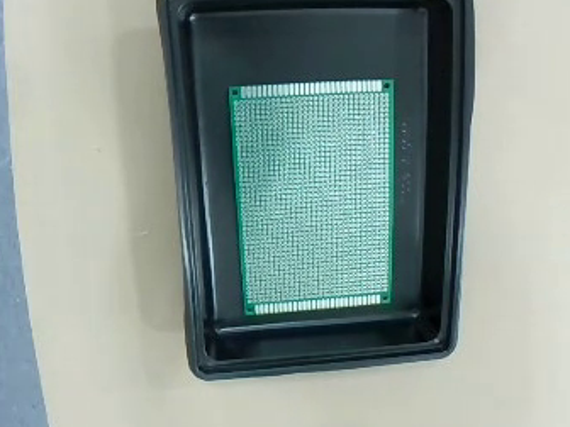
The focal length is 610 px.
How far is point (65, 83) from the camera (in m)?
0.275
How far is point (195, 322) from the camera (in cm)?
29.0
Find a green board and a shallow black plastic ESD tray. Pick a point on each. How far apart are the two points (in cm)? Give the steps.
Green board: at (311, 141), depth ≈ 29.0 cm
Shallow black plastic ESD tray: at (236, 31), depth ≈ 26.7 cm
Gap in the image plane ≈ 6.0 cm
Depth gap = 29.0 − 26.7 = 2.3 cm
Total distance = √(gap in the image plane² + depth gap²) = √(6.0² + 2.3²) = 6.4 cm
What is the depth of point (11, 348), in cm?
129.4
